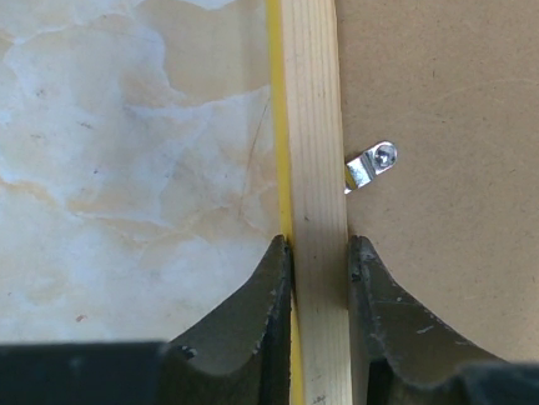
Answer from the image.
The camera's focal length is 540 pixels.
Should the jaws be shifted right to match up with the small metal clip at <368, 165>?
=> yep
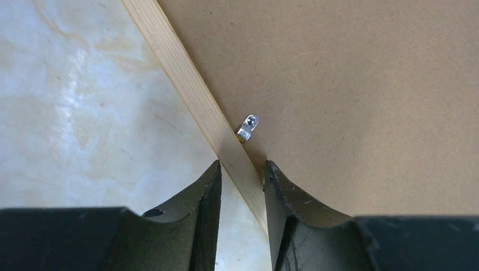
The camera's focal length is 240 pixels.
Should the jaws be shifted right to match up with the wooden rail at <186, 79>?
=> nope
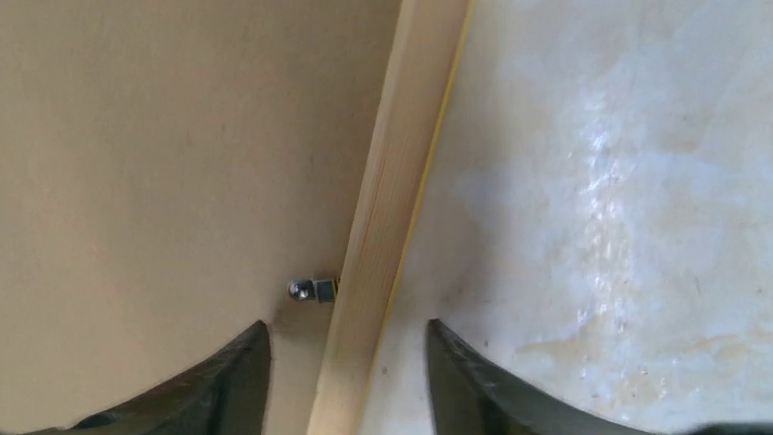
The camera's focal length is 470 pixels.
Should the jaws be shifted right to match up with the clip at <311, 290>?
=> nope
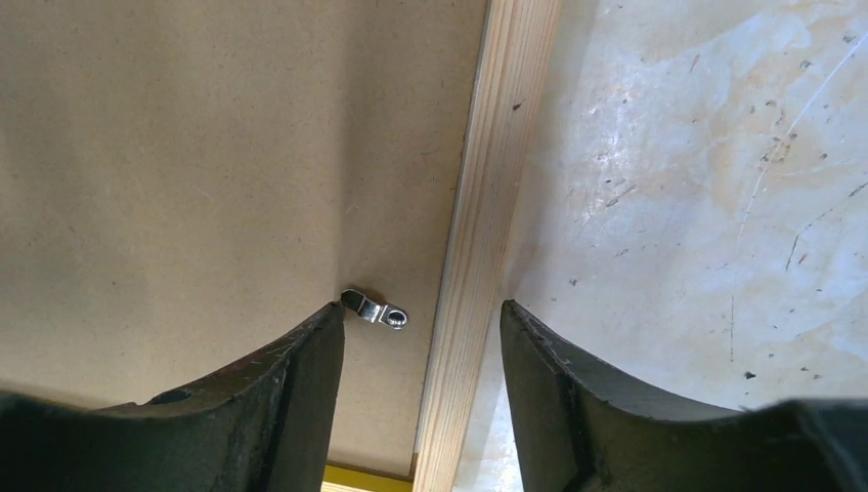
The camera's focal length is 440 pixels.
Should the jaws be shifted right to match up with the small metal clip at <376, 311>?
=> nope
